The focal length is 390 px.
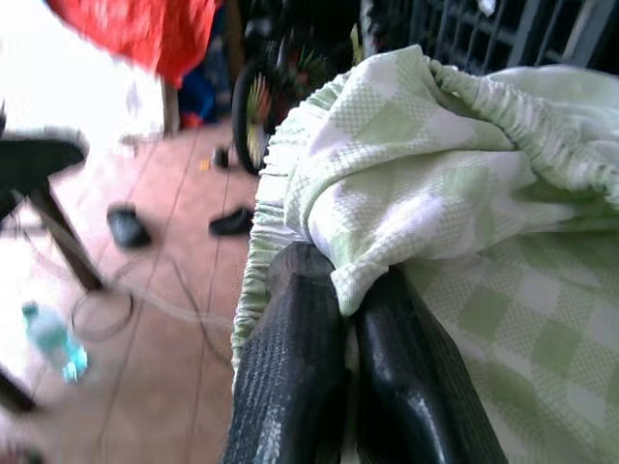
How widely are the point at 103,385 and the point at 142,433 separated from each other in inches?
5.52

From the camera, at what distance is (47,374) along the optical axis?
2.816ft

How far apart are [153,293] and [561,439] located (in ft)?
3.40

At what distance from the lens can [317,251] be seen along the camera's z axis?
0.07 m

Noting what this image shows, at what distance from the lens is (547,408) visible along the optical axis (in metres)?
0.08

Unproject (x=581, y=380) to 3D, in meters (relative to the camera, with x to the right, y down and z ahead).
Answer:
(0.062, 0.035, 0.088)

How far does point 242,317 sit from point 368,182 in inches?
1.83

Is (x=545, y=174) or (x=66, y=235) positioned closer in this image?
(x=545, y=174)

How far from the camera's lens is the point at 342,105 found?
0.09 metres

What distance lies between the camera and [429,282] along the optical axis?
0.09 metres

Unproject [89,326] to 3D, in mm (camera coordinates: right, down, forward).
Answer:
(-527, 239, 935)

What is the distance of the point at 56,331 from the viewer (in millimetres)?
850

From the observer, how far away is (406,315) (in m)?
0.06

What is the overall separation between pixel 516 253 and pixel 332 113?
0.06 m

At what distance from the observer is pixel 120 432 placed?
79.0cm

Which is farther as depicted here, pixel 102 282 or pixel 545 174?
pixel 102 282

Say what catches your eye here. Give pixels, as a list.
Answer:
- green checked cloth [463,203]

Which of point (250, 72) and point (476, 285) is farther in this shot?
point (250, 72)
